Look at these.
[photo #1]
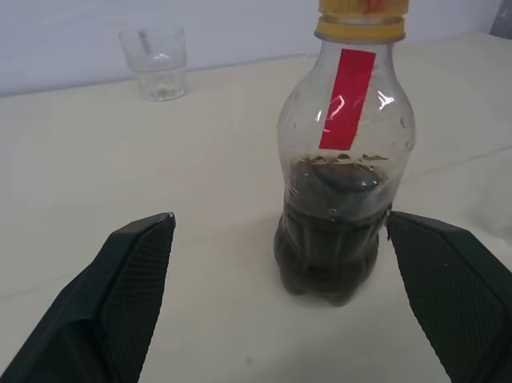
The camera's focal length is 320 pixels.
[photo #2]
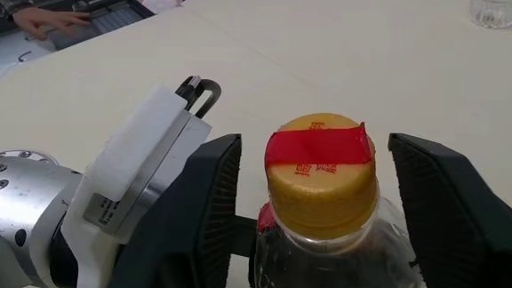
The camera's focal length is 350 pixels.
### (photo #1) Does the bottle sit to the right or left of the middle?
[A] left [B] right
B

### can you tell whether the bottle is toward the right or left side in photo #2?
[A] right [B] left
A

